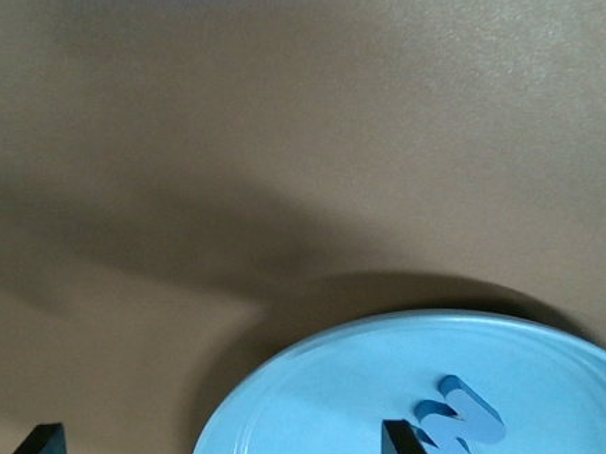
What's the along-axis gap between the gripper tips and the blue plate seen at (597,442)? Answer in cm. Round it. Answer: About 4 centimeters.
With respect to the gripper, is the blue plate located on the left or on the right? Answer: Confirmed: right.
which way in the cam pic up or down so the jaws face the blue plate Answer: Should be down.
